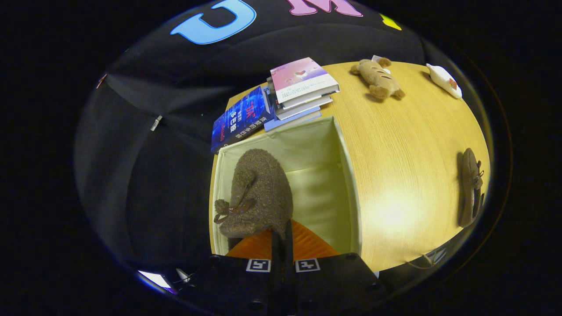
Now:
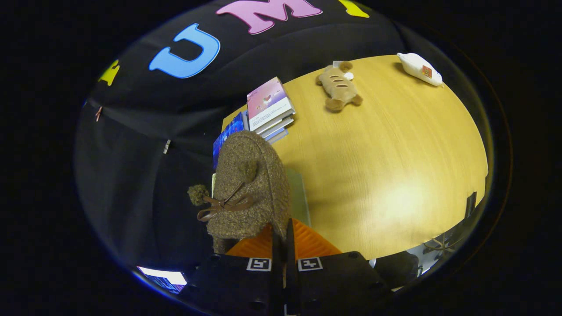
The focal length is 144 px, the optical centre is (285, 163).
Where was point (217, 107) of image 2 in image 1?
[224, 86]
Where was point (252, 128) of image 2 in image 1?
[280, 100]
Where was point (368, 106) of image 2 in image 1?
[408, 102]
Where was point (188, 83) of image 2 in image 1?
[203, 51]
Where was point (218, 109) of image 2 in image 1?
[225, 88]
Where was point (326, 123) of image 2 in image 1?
[369, 110]
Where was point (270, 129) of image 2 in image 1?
[304, 105]
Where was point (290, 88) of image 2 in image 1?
hidden
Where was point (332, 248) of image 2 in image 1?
on the gripper
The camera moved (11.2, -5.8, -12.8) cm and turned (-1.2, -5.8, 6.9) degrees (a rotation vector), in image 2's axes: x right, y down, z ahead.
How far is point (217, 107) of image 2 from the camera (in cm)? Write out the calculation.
In image 1: (224, 86)
Lens distortion: too large to triangulate
Depth by eye ≈ 76.5 cm
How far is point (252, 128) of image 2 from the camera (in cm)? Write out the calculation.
In image 1: (280, 100)
Lens distortion: too large to triangulate
Depth by eye ≈ 45.9 cm
